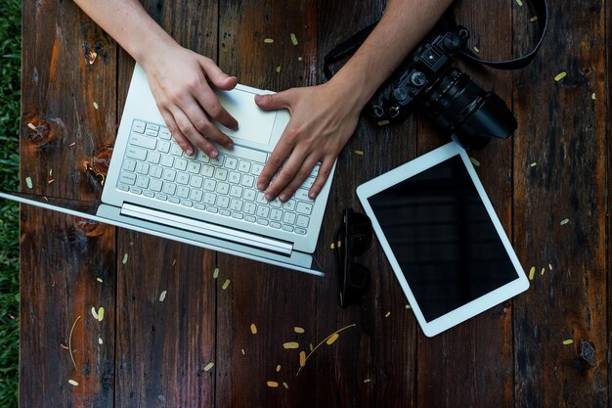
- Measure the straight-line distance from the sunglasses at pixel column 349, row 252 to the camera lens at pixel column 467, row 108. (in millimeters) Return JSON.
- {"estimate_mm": 251}
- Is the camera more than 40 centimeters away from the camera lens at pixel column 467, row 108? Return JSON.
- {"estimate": true}
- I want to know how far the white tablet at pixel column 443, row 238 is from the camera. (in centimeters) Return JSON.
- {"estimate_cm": 91.4}
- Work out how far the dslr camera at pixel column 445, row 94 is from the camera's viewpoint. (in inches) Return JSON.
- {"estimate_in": 33.7}
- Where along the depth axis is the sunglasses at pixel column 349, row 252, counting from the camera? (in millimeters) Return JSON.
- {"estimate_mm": 889}
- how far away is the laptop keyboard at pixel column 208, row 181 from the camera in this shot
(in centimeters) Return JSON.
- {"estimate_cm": 86.9}
